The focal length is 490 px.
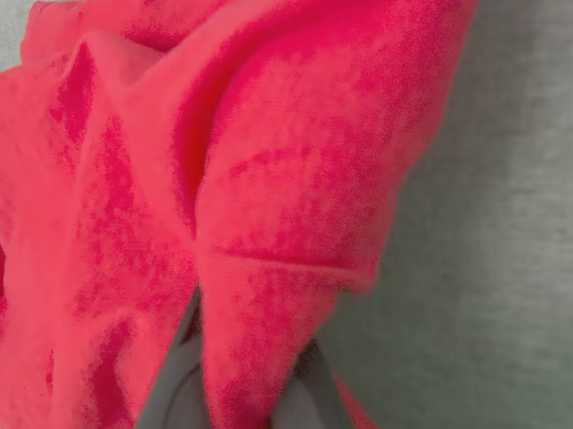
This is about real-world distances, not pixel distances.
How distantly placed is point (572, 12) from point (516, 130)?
2.2 cm

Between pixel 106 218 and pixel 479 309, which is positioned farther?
pixel 106 218

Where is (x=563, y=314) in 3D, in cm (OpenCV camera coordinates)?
(5.3, 1.9, 9.7)

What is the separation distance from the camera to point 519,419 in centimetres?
10.3

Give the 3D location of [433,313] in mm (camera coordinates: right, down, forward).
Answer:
(33, 22, 113)

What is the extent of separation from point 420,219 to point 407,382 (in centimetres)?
3.9

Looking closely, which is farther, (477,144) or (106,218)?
(106,218)

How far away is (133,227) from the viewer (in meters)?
0.133

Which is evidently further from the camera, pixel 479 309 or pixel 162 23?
pixel 162 23

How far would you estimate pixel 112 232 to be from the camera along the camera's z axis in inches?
5.27

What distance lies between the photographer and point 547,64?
0.097 metres

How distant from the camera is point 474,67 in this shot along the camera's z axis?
0.105 meters

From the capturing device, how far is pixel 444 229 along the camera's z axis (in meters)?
0.110

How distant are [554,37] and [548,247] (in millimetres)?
39

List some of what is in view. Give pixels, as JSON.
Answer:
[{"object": "red garment", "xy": [160, 168]}]

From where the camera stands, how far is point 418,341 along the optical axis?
0.115 metres

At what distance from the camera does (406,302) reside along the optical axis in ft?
0.382
